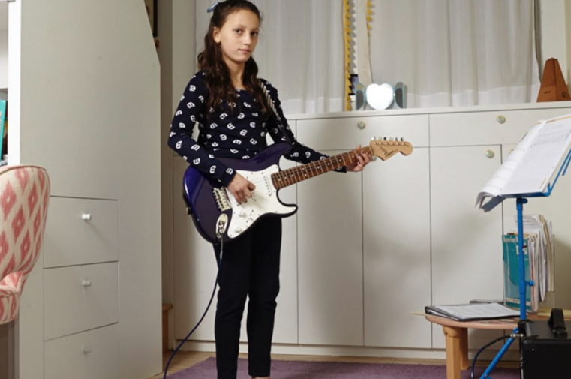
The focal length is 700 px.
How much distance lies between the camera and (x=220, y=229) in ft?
6.93

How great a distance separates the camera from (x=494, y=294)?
9.36 feet

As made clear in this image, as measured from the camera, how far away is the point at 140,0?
2696mm

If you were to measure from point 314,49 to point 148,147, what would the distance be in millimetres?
1092

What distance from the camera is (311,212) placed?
3.10 metres

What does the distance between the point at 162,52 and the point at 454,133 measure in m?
1.57

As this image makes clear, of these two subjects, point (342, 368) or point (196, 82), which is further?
point (342, 368)

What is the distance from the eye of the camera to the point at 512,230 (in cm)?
274

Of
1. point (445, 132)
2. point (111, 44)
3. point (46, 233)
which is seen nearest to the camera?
point (46, 233)

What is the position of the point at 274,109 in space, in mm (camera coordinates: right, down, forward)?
(-35, -266, 2346)

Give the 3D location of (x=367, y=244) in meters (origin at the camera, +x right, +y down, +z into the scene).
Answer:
(0.36, 0.24, 3.02)

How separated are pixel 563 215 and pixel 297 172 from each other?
123 cm

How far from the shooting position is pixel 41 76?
2.07m

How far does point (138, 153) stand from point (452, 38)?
155cm

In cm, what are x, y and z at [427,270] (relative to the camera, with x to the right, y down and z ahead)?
(60, 34, 294)

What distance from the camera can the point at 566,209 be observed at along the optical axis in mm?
2771

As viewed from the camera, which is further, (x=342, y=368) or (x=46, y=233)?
(x=342, y=368)

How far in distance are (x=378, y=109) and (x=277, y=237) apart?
44.4 inches

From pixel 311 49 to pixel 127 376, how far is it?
1.77m

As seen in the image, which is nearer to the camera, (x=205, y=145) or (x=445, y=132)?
(x=205, y=145)

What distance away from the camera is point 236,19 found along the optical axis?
2.22 meters

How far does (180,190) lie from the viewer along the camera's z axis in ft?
10.9

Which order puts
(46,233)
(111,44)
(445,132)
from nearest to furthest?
(46,233) → (111,44) → (445,132)
